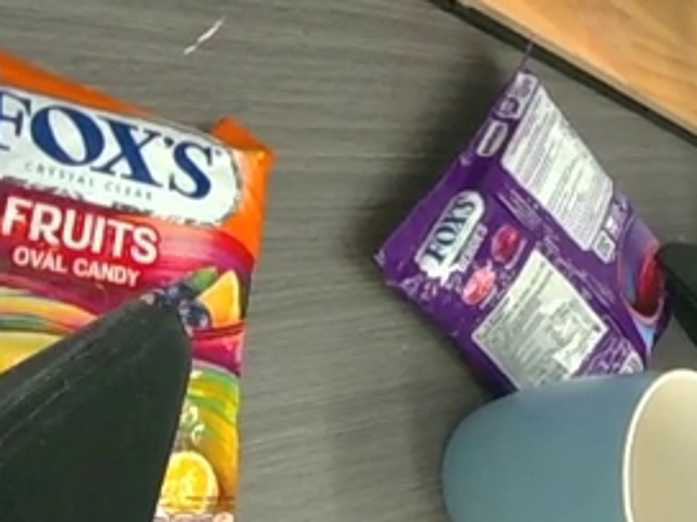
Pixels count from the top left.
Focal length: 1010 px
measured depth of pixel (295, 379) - 38.3 centimeters
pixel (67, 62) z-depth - 34.1 centimeters
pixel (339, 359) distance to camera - 39.6 centimeters
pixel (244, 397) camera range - 36.8 centimeters
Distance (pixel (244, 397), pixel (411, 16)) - 18.3 centimeters
